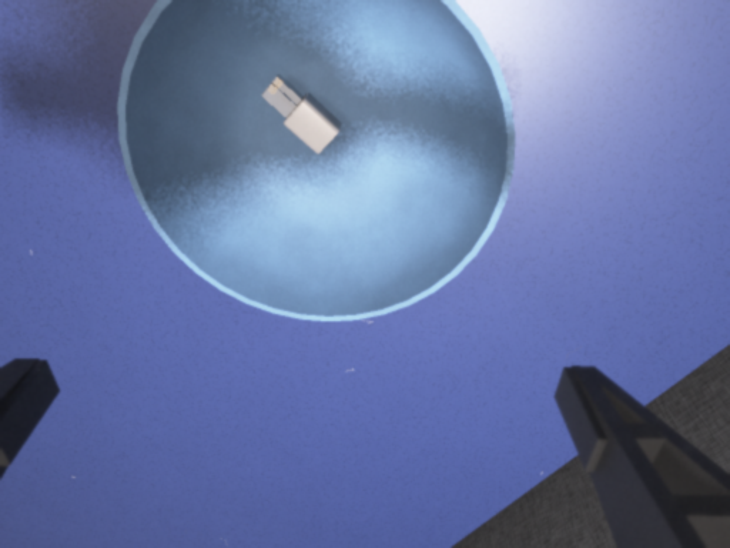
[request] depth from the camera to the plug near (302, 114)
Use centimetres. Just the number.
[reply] 23.1
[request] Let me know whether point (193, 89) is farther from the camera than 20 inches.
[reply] No.
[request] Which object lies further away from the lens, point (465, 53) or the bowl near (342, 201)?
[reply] bowl near (342, 201)
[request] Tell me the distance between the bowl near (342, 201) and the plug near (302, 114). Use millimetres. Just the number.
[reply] 55
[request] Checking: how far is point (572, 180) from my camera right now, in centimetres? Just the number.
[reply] 26.2
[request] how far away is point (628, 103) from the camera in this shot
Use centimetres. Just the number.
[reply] 23.9
